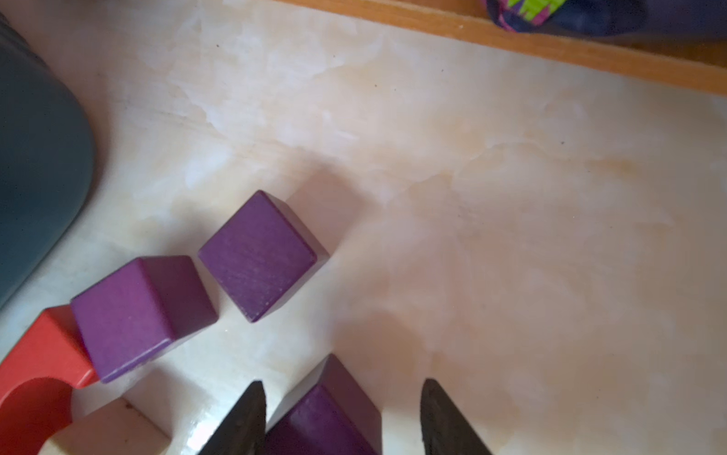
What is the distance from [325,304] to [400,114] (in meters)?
0.079

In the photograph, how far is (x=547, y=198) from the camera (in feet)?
0.413

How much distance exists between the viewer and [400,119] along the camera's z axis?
12.9 cm

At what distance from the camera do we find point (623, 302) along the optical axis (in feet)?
0.402

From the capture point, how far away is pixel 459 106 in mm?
129

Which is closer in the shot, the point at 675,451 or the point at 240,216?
the point at 240,216

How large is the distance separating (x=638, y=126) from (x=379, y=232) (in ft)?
0.350

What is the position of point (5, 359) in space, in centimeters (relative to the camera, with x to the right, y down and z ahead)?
(-12.2, 4.2, 9.6)

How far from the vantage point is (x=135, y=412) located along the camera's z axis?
118mm

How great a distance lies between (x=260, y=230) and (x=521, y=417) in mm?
114

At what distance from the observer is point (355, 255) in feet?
0.410

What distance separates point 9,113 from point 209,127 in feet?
0.201

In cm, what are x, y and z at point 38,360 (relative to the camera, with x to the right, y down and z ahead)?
(-10.9, 4.2, 9.5)

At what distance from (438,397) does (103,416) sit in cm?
12.2

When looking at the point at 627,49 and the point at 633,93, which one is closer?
the point at 627,49

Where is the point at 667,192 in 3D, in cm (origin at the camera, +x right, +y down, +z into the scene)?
(11.4, -1.2, 12.5)

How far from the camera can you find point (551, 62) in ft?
0.427

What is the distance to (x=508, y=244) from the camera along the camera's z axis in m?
0.125

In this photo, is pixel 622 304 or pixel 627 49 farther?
pixel 622 304

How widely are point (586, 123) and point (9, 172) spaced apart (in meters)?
0.204

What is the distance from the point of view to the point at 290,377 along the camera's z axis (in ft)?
0.399
